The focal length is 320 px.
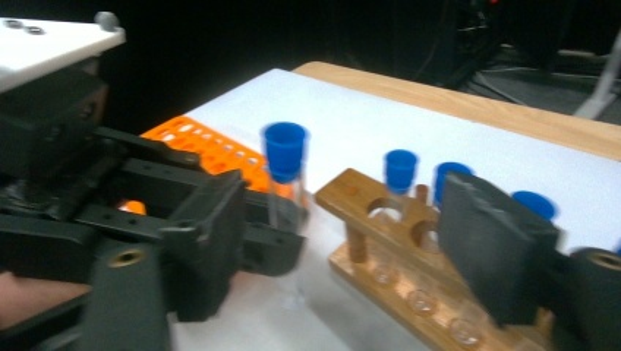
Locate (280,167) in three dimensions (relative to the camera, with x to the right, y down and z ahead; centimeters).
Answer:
(-1.0, -0.3, 11.3)

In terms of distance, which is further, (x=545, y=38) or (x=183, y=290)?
(x=545, y=38)

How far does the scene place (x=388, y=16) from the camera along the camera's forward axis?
4.807ft

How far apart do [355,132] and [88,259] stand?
1.113ft

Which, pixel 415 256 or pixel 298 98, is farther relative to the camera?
pixel 298 98

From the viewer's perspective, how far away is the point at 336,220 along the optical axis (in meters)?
0.30

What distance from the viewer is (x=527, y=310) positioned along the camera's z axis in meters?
0.07

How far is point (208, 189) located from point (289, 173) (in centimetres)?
3.6

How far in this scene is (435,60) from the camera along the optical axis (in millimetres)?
1499

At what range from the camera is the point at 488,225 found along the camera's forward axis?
7.7 centimetres

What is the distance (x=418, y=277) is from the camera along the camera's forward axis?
0.22 metres

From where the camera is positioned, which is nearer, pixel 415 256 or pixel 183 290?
pixel 183 290

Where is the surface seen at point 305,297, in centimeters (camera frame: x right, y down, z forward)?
(-0.4, 9.5, 24.6)

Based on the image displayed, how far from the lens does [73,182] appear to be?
138mm

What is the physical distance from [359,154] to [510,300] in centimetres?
30.6

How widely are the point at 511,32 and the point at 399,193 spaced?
82.11 inches

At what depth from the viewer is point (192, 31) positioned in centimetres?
114.8

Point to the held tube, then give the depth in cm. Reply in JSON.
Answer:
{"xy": [284, 157], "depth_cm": 11.0}
